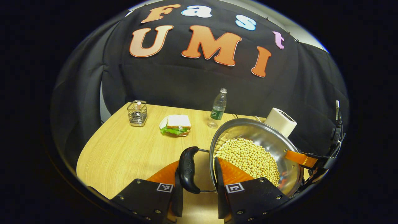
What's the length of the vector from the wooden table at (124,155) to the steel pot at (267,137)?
Around 47 cm
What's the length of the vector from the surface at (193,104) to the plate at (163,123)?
Around 33 cm
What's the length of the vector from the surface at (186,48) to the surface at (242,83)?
Around 48 cm
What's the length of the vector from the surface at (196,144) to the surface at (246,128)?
Around 23 cm
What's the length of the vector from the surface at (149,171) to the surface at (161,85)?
Around 60 cm
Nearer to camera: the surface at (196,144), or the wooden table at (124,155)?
The wooden table at (124,155)
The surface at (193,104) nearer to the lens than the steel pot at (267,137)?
No
